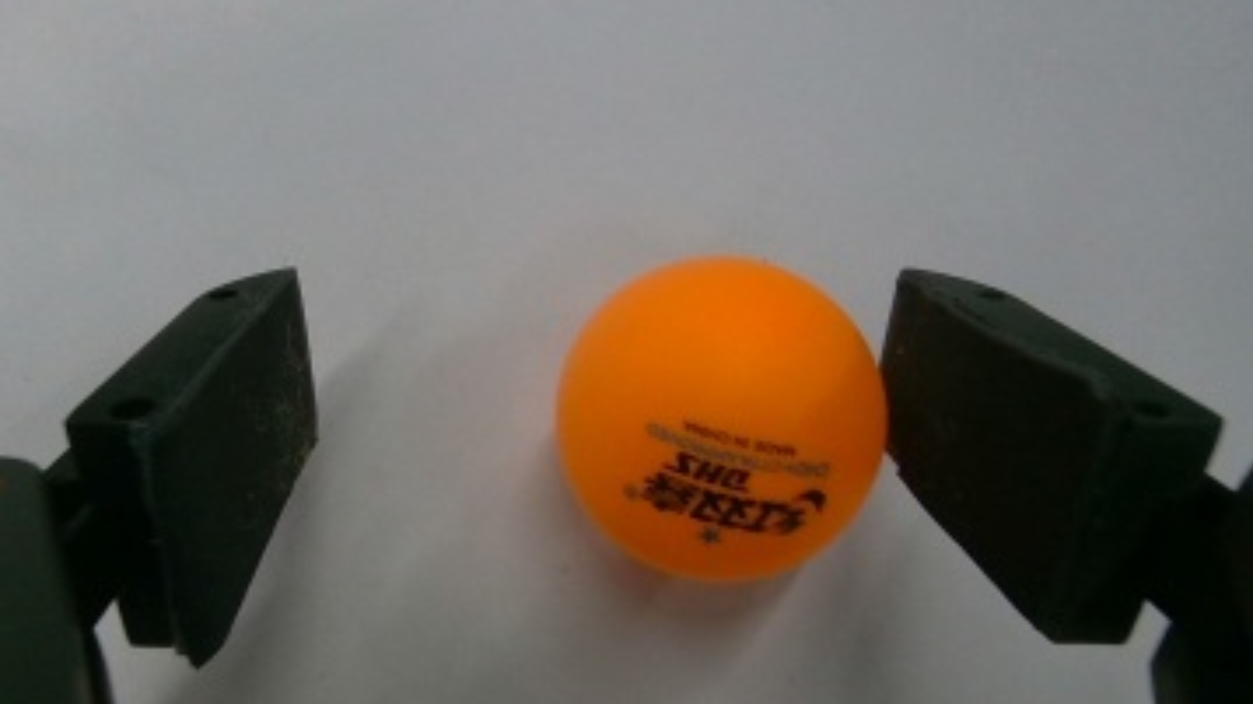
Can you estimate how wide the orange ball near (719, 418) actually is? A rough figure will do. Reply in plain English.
Measured across, the orange ball near (719, 418) comes to 4 centimeters.
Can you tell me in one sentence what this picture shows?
An orange ball with dark printed lettering sits on a plain pale surface between two black gripper fingers, close beside the right one.
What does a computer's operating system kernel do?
It manages the hardware and shares resources such as memory and processor time among programs.
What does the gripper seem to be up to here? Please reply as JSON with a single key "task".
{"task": "apparently picking up or releasing an orange ball"}
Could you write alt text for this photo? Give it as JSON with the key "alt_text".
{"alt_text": "Orange ball with dark printing on a pale surface, between two open black gripper fingers"}
